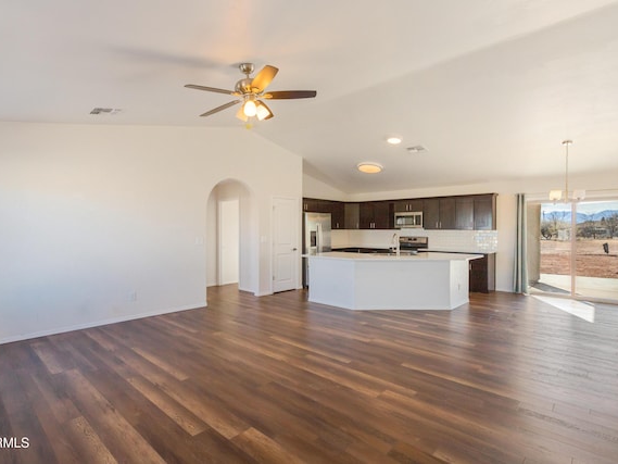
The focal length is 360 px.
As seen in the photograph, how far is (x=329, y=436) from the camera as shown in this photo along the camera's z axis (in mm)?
2335

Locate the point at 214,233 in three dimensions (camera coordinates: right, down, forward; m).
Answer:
(-2.19, 0.02, 8.19)

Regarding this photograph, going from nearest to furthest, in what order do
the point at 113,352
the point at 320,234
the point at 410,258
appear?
the point at 113,352, the point at 410,258, the point at 320,234

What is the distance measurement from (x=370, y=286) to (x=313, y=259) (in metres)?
1.18

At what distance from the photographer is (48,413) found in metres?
2.58

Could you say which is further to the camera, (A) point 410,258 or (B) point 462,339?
(A) point 410,258

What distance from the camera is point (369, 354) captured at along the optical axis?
379 cm

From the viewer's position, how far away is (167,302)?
221 inches

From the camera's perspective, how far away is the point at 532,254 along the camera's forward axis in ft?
24.3

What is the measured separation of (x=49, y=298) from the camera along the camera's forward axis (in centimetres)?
451

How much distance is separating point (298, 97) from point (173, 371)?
9.25 feet

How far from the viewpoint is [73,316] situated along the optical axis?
4697mm

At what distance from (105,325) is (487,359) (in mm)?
4790

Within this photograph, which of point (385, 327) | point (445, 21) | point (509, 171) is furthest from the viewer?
point (509, 171)

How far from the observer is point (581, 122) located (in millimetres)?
4732

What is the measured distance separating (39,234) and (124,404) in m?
2.91

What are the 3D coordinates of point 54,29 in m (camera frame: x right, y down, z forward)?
(-1.64, -1.31, 2.26)

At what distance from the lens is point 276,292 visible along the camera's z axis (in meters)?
7.21

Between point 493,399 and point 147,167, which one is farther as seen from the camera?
point 147,167

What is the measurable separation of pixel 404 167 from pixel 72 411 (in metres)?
6.47

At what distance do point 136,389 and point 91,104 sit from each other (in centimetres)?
304

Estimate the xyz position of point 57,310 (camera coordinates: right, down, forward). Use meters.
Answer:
(-3.30, 1.02, 4.58)

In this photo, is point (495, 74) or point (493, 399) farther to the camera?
point (495, 74)
